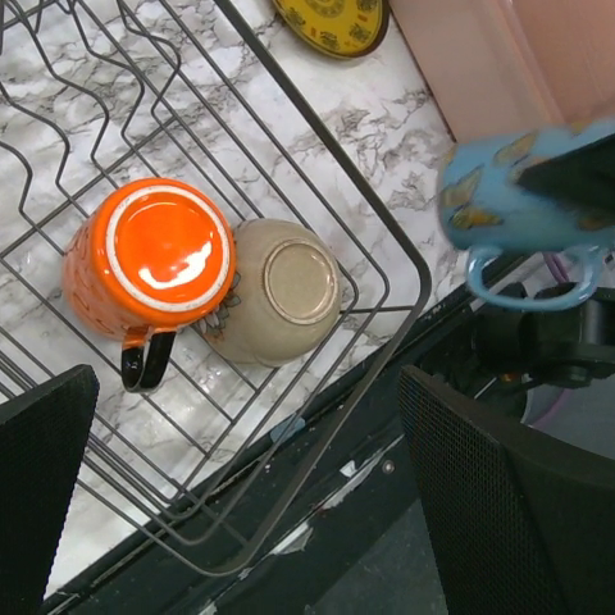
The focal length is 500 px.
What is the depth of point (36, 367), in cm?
33.0
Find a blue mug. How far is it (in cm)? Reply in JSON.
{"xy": [490, 217], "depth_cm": 33.9}
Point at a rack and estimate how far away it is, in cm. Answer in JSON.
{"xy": [5, 114], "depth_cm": 33.9}
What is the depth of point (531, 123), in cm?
47.9
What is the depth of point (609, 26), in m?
0.406
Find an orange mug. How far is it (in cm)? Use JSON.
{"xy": [149, 268], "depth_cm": 26.2}
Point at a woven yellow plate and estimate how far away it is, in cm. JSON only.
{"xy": [345, 28], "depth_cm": 50.0}
